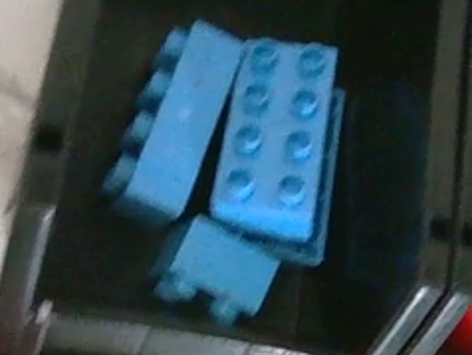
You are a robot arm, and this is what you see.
Using pixel coordinates with the origin at the top-left corner, does the blue lego at (149, 183) have a smaller x value than the blue brick at (268, 173)?
=> yes
Claim one: the blue brick at (268, 173) sits left of the blue lego at (149, 183). Claim two: the blue brick at (268, 173) sits right of the blue lego at (149, 183). Which claim is true, the second claim or the first claim?
=> the second claim
